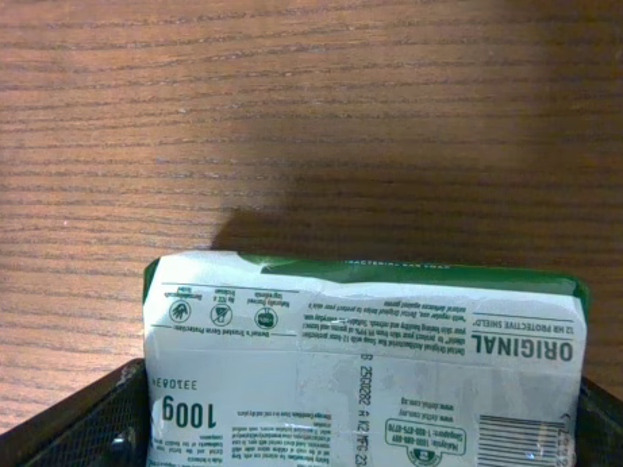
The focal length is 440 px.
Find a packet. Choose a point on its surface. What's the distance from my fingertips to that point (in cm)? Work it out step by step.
Where the fingertips would meet: at (345, 401), depth ≈ 9.5 cm
Packet: at (357, 373), depth ≈ 8.6 cm
Ahead = object depth - fingertip depth = 8.6 - 9.5 = -0.9 cm
Right of the fingertips ≈ 0.2 cm
Down from the fingertips ≈ -0.9 cm
Distance = √(ahead² + right² + down²) = √((-0.9)² + 0.2² + (-0.9)²) = 1.3 cm
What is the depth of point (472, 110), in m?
0.108
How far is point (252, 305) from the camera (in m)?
0.088
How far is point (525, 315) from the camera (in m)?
0.082
